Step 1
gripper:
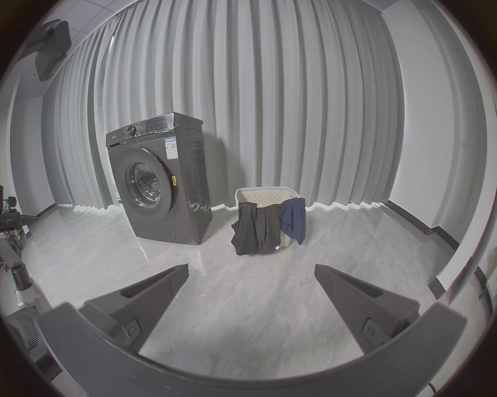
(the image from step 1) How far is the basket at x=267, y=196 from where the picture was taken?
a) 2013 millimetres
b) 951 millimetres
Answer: b) 951 millimetres
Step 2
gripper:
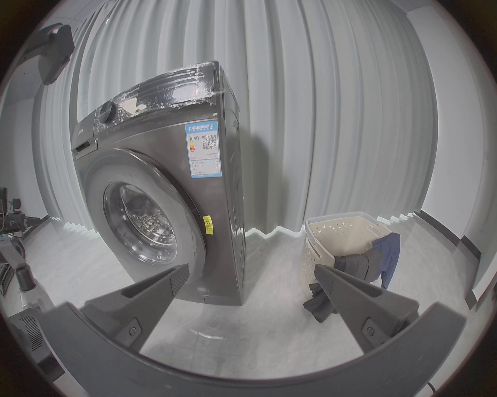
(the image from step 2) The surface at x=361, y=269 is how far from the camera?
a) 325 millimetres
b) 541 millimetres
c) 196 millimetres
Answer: a) 325 millimetres
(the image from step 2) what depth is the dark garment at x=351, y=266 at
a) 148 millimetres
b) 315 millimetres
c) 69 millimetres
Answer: b) 315 millimetres
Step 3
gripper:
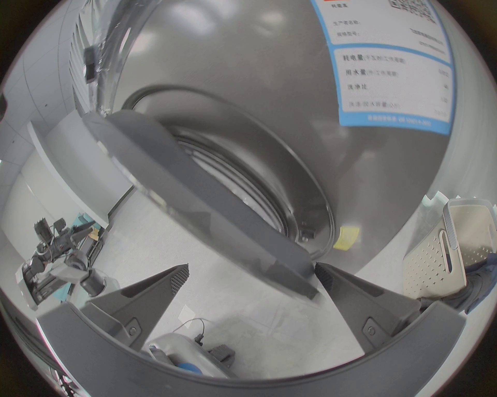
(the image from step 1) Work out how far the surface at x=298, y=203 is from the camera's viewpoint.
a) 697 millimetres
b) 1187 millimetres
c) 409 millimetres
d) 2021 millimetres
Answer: a) 697 millimetres
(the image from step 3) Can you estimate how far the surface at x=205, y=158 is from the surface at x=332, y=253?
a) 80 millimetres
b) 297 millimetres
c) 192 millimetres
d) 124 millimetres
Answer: c) 192 millimetres
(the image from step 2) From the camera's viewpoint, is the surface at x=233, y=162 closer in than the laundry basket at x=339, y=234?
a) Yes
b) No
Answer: a) Yes
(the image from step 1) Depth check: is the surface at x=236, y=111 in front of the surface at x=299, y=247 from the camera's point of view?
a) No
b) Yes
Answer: a) No
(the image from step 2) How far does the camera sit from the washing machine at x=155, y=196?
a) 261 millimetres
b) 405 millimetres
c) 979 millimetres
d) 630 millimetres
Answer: a) 261 millimetres
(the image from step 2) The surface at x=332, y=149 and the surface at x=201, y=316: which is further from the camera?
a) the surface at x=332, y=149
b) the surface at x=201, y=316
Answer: a) the surface at x=332, y=149
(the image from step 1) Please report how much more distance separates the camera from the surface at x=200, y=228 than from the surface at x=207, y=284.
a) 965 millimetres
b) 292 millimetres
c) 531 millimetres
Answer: b) 292 millimetres
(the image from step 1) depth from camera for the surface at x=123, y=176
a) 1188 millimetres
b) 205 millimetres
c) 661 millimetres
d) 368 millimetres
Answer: c) 661 millimetres
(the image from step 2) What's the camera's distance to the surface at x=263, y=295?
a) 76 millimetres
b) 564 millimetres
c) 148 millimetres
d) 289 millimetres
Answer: b) 564 millimetres
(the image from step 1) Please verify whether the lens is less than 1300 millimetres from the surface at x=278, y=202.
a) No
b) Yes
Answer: b) Yes
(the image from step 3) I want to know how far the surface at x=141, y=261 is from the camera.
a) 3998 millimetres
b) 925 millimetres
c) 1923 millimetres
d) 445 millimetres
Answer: b) 925 millimetres
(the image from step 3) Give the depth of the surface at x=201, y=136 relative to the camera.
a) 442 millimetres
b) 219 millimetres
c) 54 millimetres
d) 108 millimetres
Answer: d) 108 millimetres
